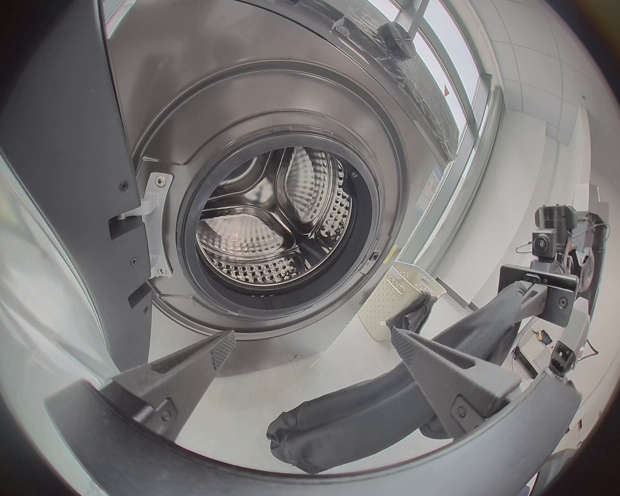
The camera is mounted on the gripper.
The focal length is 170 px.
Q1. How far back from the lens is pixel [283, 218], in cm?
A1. roughly 53.5 cm

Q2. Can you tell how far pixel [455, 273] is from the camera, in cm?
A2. roughly 167.7 cm

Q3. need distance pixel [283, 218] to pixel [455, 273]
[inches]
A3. roughly 89.4 in

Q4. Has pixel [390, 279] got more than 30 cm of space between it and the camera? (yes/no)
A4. yes

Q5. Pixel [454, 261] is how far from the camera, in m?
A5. roughly 1.697 m

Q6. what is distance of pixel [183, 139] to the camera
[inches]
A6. roughly 4.5 in

